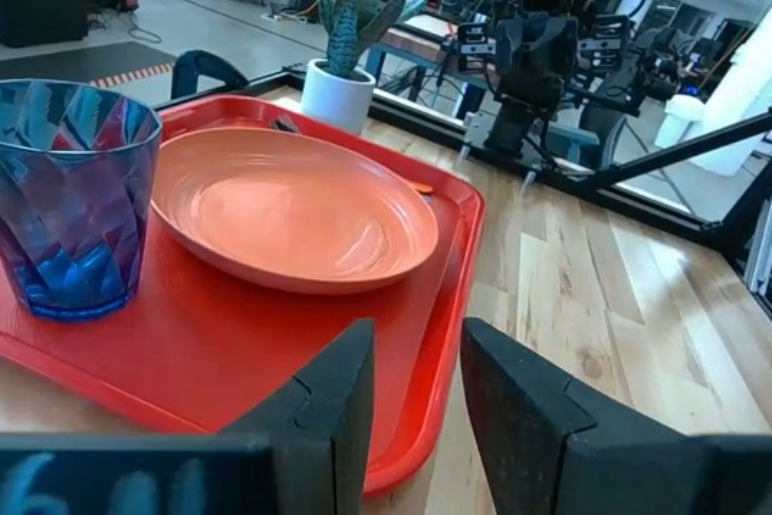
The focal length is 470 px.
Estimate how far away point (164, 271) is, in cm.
32.1
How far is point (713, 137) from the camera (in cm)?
62.9
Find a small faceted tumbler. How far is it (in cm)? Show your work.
Location: (56, 140)
Endpoints: (25, 306), (59, 82)
Apparent size = √((59 − 25)² + (306 − 82)²) = 227 px
Physical size ≈ 12.4 cm
Distance from the camera = focal length × physical size ÷ apparent size = 470 × 12.4 ÷ 227 = 25.7 cm
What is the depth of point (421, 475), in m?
0.253
